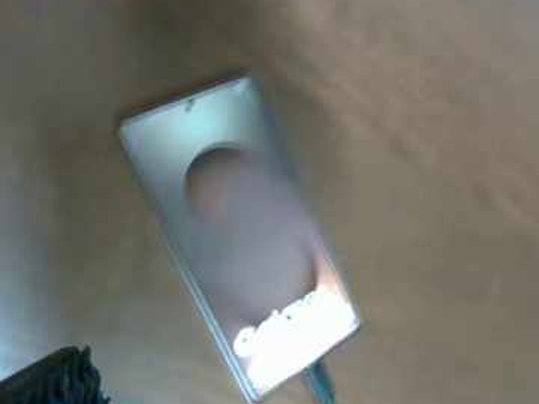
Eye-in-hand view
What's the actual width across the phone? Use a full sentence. The phone is roughly 3.0 in across.
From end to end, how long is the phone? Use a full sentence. The physical length of the phone comes to roughly 6.4 in.
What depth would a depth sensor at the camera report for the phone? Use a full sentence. Looking through the camera, the phone is about 9.9 in away.
